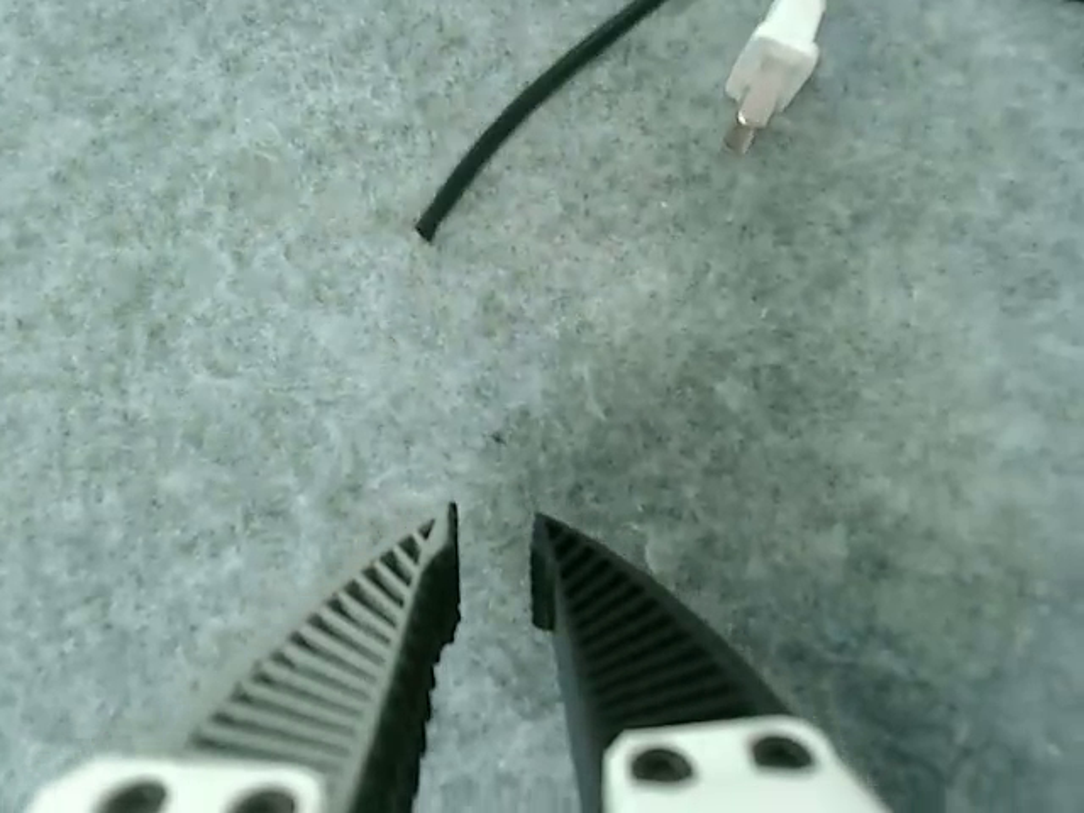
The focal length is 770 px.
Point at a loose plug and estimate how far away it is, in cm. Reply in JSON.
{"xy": [773, 55], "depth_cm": 14.2}
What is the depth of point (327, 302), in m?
0.156
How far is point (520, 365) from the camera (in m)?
0.150
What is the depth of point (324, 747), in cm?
7.8
